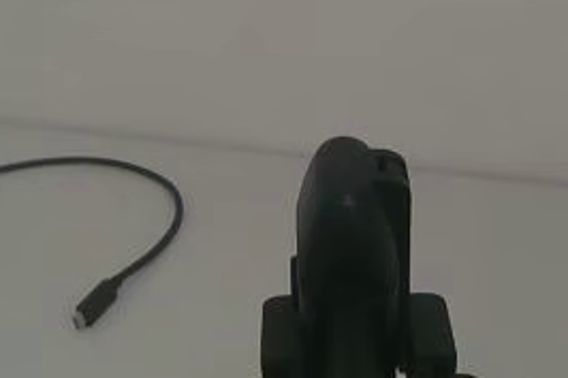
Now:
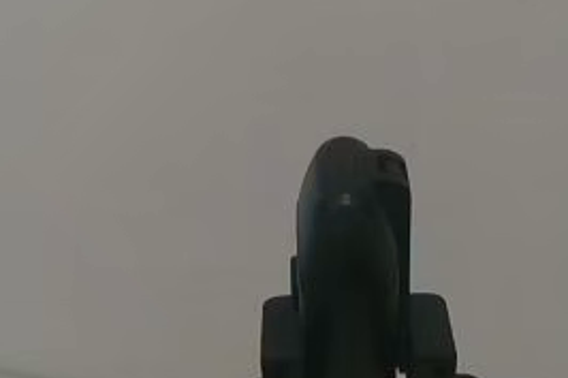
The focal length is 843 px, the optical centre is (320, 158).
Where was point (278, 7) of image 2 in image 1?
out of view
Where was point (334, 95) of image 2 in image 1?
out of view
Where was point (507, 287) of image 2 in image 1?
out of view
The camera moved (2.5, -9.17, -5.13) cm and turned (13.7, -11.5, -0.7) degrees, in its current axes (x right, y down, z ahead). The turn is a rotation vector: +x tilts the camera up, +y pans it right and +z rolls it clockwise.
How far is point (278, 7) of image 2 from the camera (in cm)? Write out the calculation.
Same point in image 1: out of view, so can't triangulate
Depth by eye ≈ 61.4 cm
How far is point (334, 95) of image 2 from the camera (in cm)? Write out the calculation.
Same point in image 1: out of view, so can't triangulate
Depth by eye ≈ 61.5 cm
